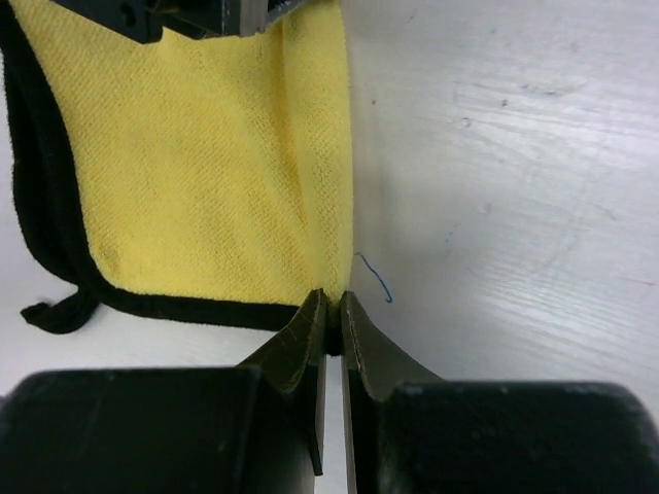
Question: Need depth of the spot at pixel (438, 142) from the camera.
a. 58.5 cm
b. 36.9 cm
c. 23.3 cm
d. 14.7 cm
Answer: d

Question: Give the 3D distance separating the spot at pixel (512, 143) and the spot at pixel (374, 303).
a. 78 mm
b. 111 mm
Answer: a

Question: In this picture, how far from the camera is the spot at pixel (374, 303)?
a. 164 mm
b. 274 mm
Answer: a

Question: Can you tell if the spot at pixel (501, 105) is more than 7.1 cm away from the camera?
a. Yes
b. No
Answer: a

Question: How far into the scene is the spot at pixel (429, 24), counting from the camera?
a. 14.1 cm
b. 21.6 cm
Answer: a

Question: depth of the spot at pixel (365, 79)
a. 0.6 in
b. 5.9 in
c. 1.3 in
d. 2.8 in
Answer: b

